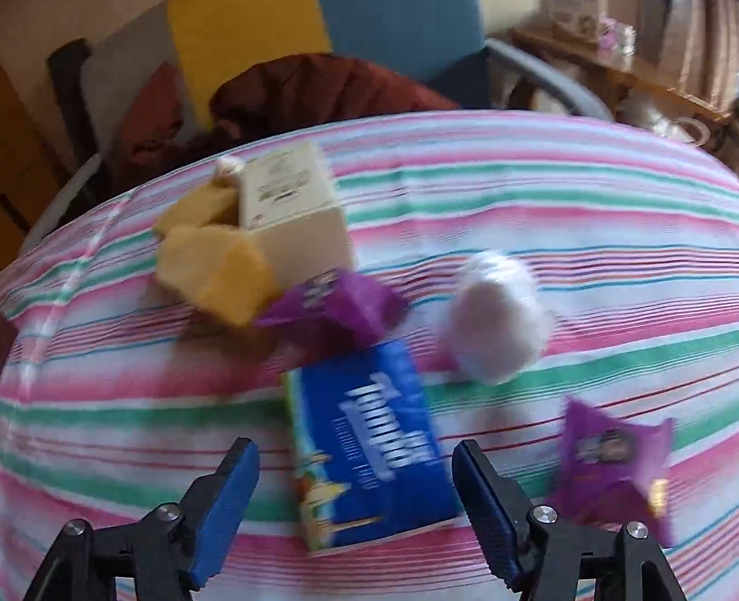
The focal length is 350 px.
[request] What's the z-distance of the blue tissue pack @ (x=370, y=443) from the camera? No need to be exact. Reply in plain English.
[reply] From the viewpoint of this photo, the blue tissue pack @ (x=370, y=443) is 113 mm away.
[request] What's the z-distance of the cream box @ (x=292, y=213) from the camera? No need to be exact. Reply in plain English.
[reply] From the viewpoint of this photo, the cream box @ (x=292, y=213) is 163 mm away.
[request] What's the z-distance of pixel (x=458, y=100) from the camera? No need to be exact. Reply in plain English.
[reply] From the viewpoint of this photo, pixel (x=458, y=100) is 756 mm away.
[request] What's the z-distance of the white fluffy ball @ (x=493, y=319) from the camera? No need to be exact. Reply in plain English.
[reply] From the viewpoint of this photo, the white fluffy ball @ (x=493, y=319) is 131 mm away.
